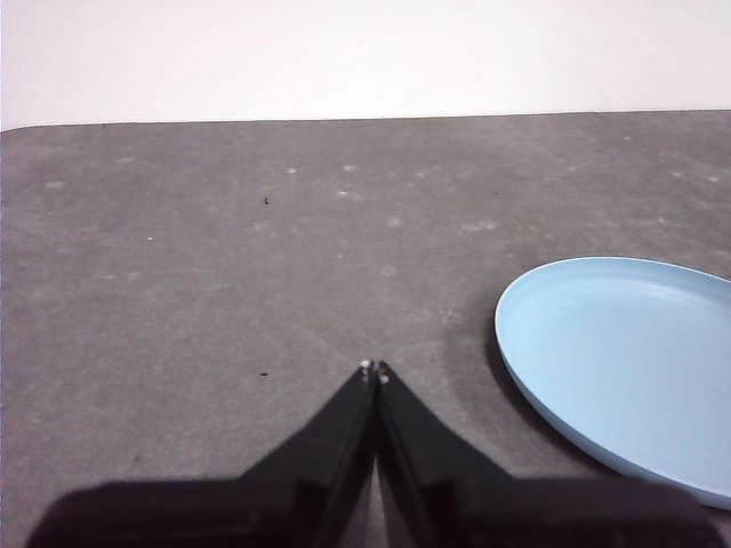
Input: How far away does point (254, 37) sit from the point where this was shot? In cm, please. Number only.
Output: 69.6
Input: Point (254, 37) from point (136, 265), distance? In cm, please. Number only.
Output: 42.9
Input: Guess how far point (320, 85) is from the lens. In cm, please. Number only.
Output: 74.5
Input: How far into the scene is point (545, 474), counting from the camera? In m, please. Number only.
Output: 0.252
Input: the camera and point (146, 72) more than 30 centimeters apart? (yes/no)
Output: Yes.
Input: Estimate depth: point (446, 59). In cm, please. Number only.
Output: 75.9
